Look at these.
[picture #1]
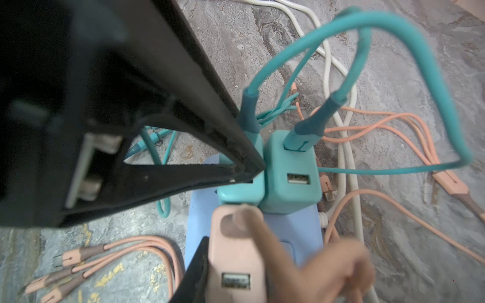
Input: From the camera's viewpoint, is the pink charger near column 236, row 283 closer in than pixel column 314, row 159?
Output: yes
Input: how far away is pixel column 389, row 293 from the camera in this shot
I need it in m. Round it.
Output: 0.13 m
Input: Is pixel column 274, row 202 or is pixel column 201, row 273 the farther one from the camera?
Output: pixel column 274, row 202
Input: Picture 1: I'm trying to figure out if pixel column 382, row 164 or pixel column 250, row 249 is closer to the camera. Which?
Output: pixel column 250, row 249
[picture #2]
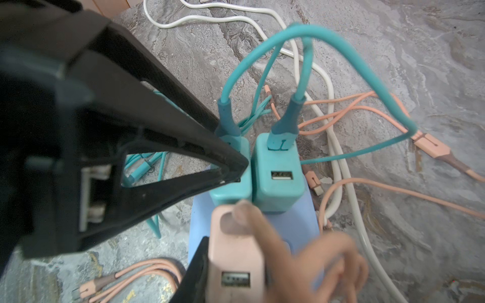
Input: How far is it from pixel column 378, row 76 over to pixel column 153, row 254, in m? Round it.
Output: 0.32 m
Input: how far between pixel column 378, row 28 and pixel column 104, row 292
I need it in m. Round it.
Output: 0.45 m
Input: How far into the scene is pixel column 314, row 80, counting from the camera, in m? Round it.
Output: 0.22 m
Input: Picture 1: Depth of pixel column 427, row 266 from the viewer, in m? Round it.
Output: 0.14 m
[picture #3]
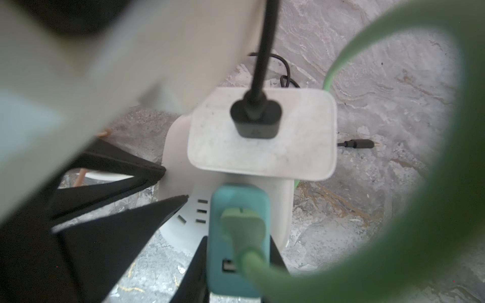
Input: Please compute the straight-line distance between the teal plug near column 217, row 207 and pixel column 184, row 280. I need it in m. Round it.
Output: 0.03 m
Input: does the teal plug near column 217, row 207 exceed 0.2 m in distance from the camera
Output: no
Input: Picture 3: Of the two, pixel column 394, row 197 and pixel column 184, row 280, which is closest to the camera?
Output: pixel column 184, row 280
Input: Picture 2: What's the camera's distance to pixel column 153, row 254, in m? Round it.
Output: 0.16 m
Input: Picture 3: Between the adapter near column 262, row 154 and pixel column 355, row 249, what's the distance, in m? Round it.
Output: 0.16 m
